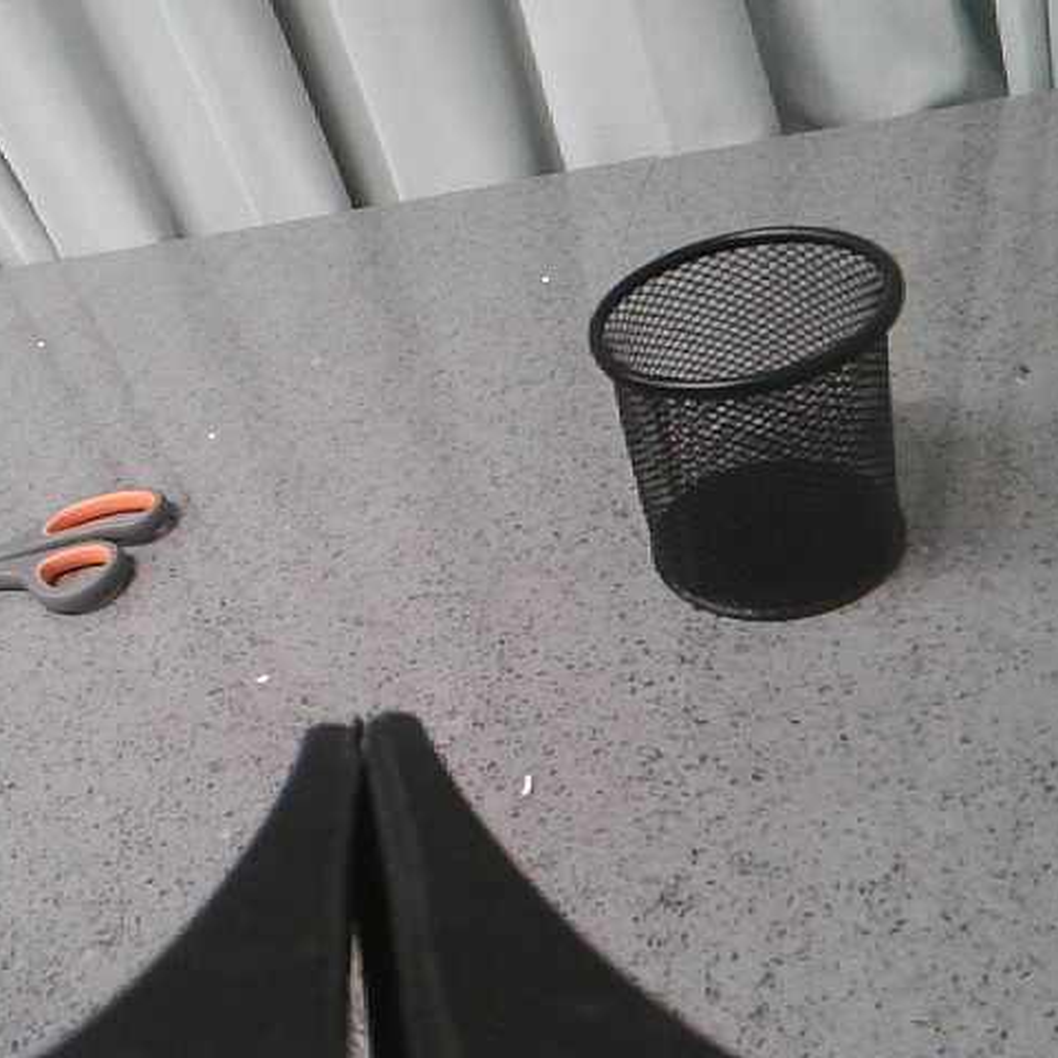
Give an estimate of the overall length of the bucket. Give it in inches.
5.0 in.
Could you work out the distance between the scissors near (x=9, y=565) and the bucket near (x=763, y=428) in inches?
14.4 in.
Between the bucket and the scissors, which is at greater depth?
The scissors.
